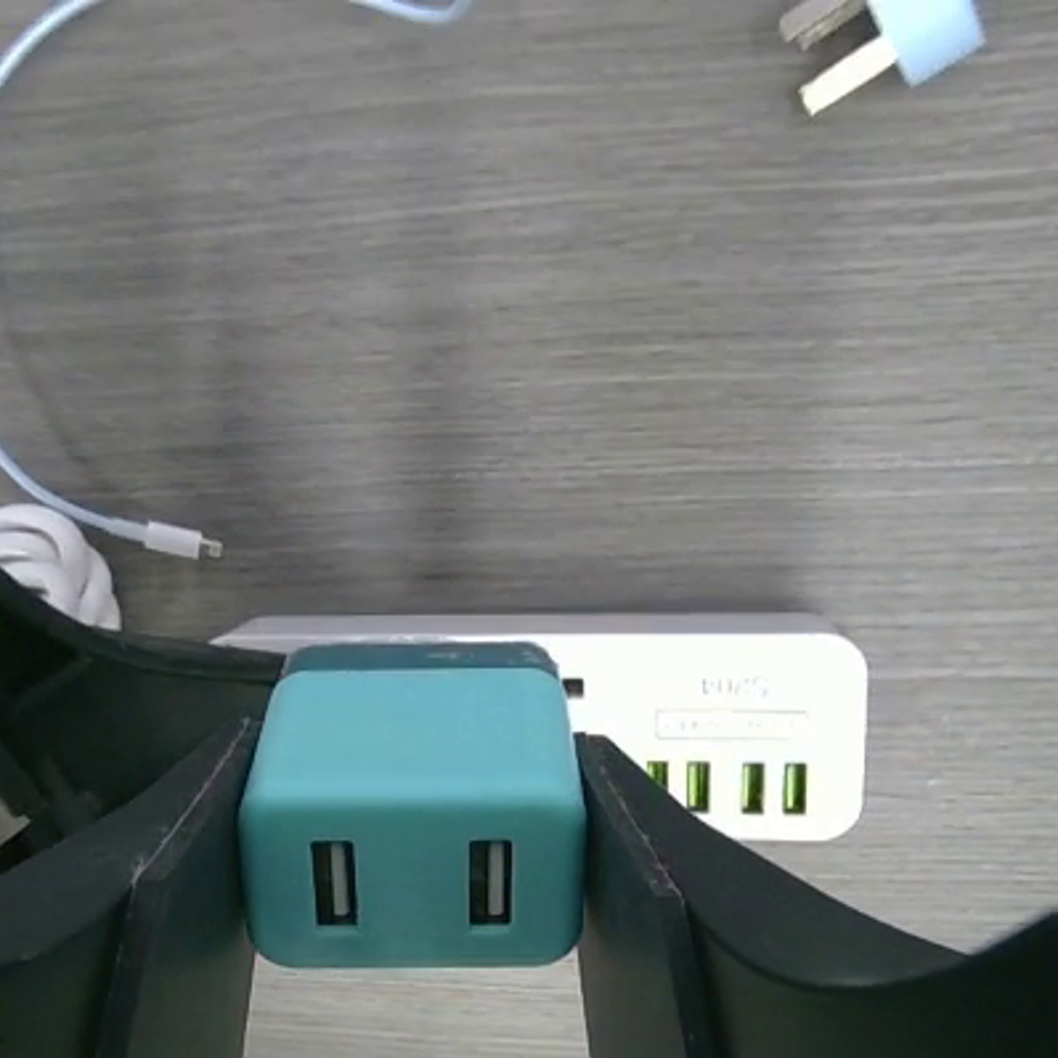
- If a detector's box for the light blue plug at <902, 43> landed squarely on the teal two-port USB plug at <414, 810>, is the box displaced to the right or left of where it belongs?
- Left
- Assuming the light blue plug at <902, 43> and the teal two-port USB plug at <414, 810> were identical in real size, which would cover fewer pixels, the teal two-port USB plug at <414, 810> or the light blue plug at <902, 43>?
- The light blue plug
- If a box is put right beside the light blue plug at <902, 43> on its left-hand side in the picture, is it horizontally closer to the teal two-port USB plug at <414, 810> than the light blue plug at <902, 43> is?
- Yes
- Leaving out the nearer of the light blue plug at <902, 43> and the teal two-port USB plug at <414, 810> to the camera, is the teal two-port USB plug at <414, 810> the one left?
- No
